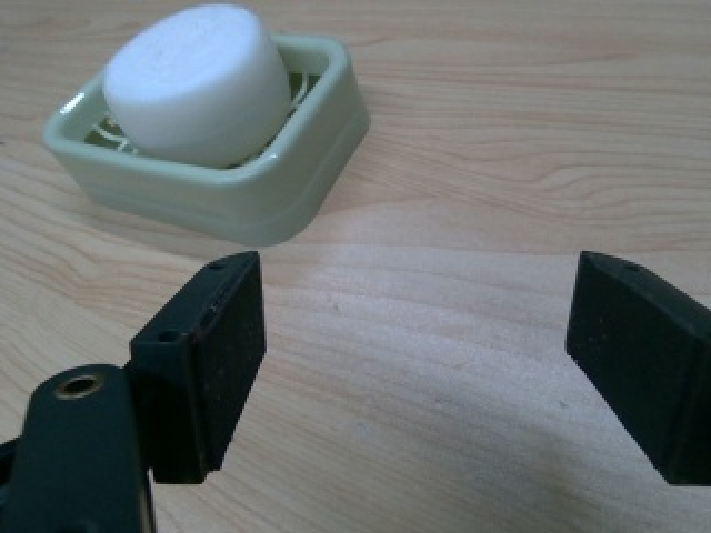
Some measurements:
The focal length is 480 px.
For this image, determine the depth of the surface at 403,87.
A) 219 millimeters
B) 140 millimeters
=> A) 219 millimeters
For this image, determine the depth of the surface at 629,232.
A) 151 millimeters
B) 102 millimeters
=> A) 151 millimeters
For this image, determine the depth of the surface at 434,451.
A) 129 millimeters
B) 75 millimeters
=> A) 129 millimeters
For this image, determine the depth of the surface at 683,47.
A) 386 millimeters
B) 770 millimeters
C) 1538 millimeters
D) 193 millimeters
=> D) 193 millimeters
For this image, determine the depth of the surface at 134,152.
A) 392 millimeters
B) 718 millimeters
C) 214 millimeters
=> C) 214 millimeters
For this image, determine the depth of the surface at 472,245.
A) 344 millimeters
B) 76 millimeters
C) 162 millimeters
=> C) 162 millimeters
